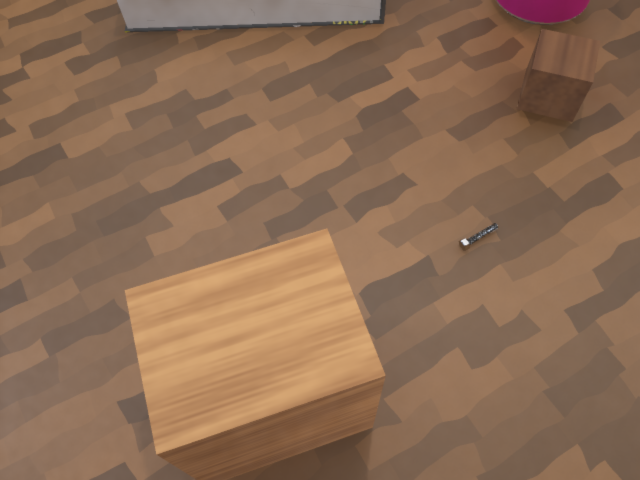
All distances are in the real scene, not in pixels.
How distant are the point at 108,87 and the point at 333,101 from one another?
0.385ft

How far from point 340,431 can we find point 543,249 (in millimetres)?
120

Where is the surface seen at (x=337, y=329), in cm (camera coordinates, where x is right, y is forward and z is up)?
(0.5, 17.0, -2.6)

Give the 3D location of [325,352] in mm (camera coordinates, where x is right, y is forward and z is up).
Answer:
(2, 167, -31)

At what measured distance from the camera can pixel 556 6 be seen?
1.010ft

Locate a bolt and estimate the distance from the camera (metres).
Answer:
[477,236], 0.258 metres

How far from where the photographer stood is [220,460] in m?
0.186

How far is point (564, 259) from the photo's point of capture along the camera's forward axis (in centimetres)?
25.5

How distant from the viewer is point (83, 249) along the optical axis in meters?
0.264

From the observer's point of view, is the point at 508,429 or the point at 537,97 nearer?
the point at 508,429

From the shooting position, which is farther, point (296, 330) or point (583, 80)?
point (583, 80)

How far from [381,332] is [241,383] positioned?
9.1cm

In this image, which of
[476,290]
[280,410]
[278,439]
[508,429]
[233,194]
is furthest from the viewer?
[233,194]

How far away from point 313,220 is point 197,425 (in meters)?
0.128

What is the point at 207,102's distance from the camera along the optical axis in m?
0.303

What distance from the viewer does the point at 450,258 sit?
0.843 ft

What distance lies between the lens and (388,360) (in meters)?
0.236

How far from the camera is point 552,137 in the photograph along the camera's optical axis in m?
0.287
